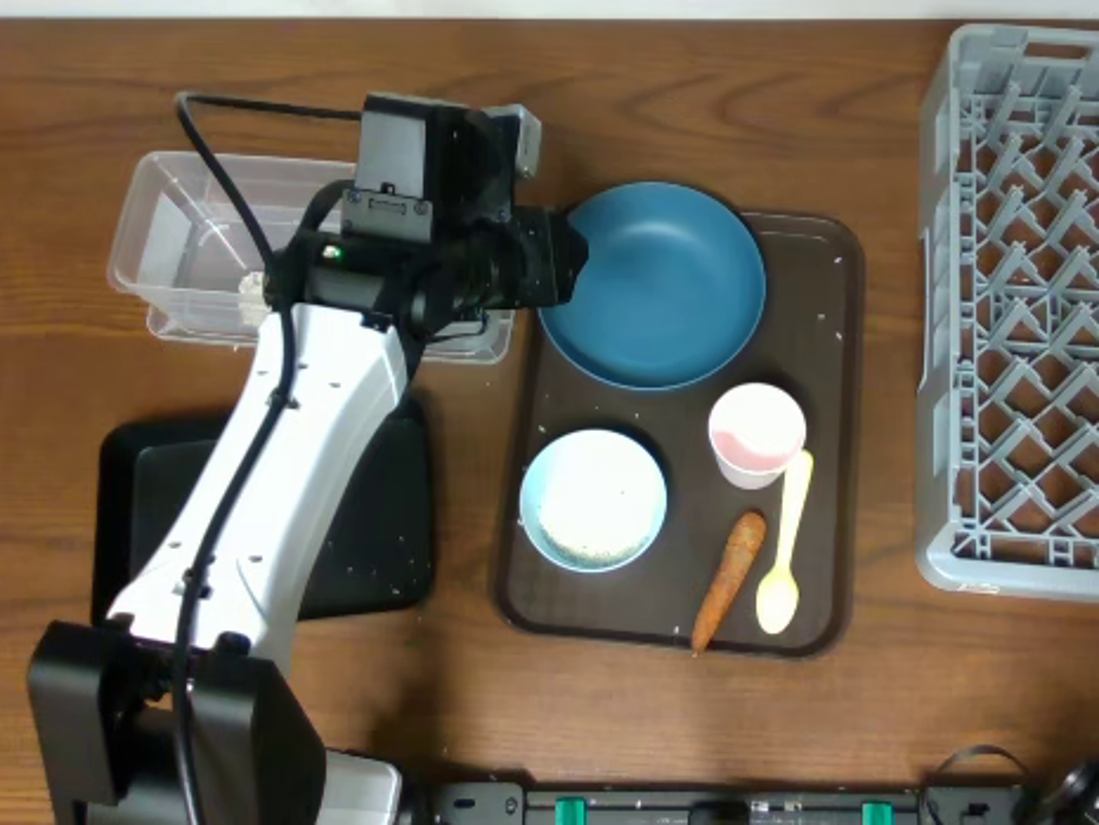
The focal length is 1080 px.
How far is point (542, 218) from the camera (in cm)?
68.5
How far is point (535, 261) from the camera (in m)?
0.69
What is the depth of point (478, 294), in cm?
66.7
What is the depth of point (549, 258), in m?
0.69
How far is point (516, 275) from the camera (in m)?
0.69
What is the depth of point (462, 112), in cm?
60.4
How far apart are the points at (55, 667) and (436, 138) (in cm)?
32.6
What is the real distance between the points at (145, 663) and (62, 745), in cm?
4.1
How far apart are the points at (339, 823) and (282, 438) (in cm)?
25.4
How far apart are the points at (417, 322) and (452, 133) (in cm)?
11.9
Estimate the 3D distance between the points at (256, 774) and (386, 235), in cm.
29.4
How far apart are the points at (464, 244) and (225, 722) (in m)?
0.33
